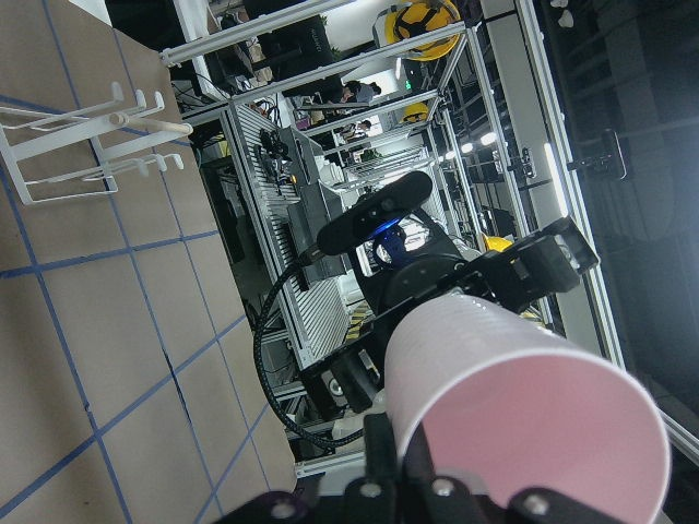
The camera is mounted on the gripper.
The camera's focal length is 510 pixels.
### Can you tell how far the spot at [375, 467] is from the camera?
The spot at [375, 467] has a depth from the camera of 12.5 centimetres.

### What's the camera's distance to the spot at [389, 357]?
Looking through the camera, the spot at [389, 357] is about 18.9 centimetres away.

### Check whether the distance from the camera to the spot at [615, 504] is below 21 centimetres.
yes

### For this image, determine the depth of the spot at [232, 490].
The depth of the spot at [232, 490] is 103.5 centimetres.

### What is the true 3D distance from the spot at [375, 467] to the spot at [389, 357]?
Taking depth into account, the spot at [375, 467] and the spot at [389, 357] are 6.7 centimetres apart.

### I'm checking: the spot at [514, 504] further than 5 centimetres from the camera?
yes

